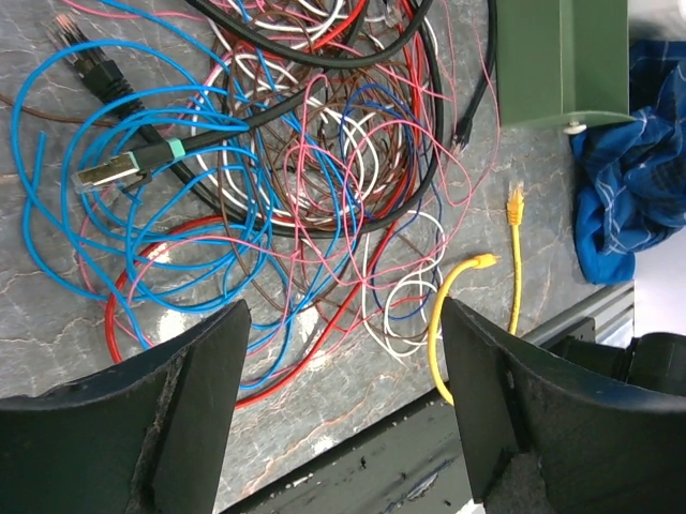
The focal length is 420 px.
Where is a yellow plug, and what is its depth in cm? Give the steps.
Pixel: (516, 203)
Endpoints: (515, 186), (515, 225)
Size in pixels = 225 - 186 = 39 px
Physical size: about 4.0 cm
Distance from the camera = focal length * physical size / size in pixels = 420 * 4.0 / 39 = 43.1 cm
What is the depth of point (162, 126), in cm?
19.0
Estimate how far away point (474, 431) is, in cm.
11.0
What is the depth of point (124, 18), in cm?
18.3
